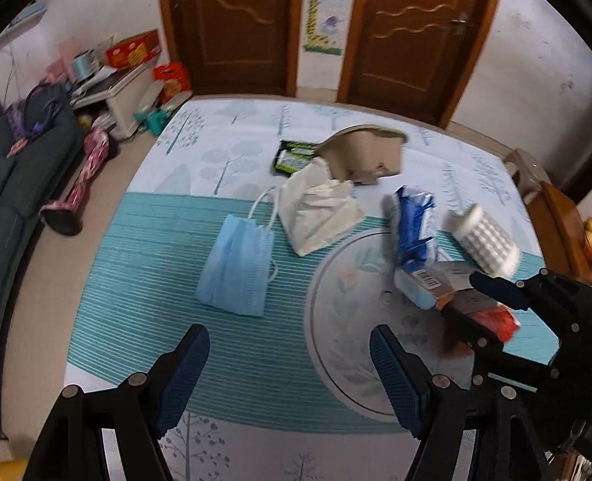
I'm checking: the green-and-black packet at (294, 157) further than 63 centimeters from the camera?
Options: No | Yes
No
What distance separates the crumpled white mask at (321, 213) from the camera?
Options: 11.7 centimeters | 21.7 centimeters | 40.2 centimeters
21.7 centimeters
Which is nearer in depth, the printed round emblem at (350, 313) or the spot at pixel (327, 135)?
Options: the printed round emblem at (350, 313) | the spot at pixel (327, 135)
the printed round emblem at (350, 313)
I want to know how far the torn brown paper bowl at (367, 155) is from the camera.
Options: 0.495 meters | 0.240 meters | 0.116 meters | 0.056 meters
0.240 meters
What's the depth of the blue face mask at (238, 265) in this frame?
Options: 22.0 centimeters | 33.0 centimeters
22.0 centimeters
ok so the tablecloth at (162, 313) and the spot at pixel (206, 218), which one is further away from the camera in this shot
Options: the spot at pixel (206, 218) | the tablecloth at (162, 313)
the spot at pixel (206, 218)
